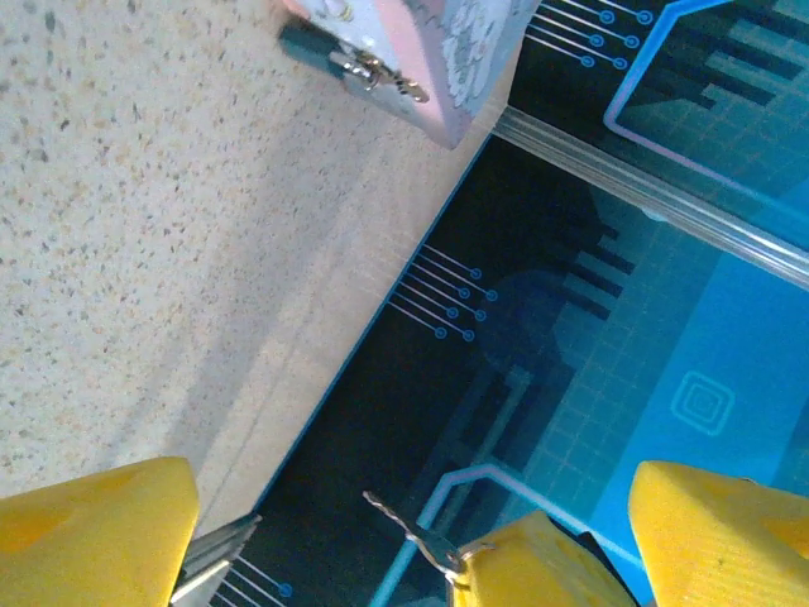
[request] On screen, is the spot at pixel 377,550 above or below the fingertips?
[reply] below
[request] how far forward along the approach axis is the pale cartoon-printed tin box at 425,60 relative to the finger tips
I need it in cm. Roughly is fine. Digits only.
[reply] 13
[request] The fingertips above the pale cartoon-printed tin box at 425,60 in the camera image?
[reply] no
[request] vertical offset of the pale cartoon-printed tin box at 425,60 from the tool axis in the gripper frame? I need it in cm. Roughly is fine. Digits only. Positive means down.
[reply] -7
